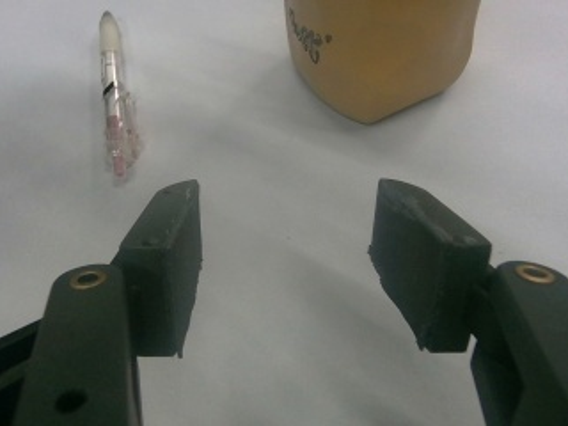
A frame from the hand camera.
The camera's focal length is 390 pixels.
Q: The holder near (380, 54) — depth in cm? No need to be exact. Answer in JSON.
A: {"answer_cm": 14}
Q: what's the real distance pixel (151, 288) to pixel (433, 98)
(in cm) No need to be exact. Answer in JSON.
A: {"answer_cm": 15}
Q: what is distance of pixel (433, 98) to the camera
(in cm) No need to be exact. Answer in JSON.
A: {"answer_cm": 18}
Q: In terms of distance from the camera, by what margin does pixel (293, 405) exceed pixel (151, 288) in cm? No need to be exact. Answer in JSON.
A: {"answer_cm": 4}
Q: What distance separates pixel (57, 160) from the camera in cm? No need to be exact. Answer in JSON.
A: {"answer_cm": 18}
